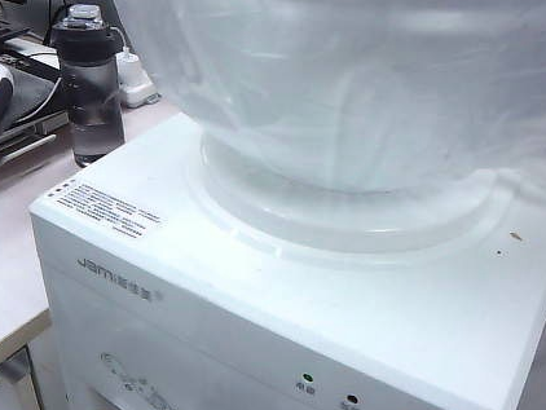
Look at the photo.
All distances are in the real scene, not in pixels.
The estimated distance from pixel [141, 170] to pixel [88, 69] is 37.6 cm.
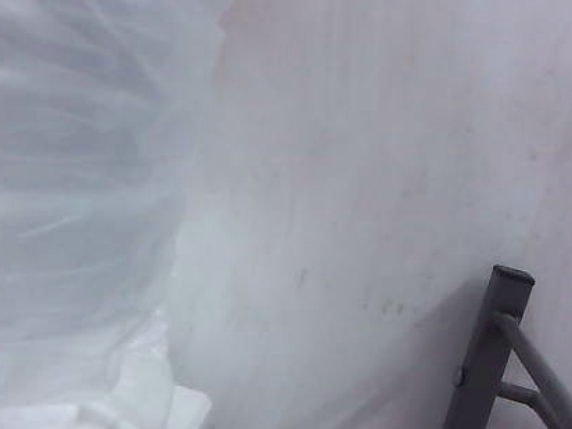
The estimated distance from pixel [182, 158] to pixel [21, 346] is 9.3 cm.
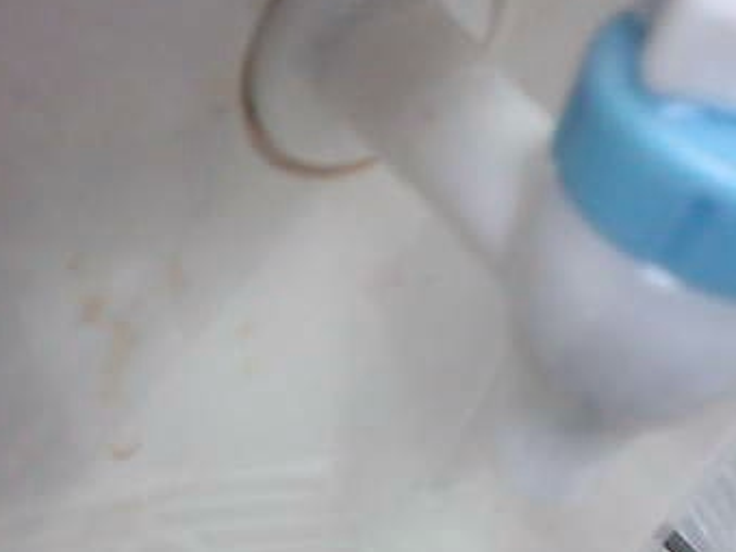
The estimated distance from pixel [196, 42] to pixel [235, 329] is 4.5 cm.
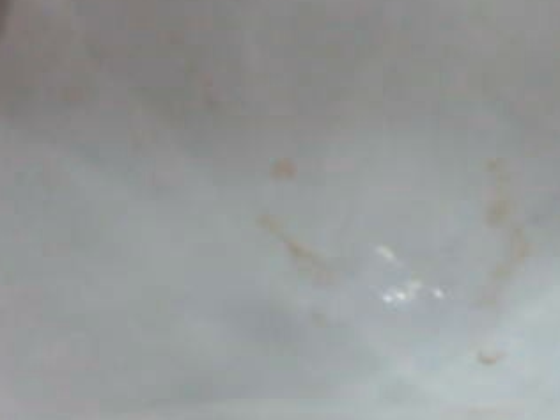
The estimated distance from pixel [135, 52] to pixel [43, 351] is 4.9 cm.
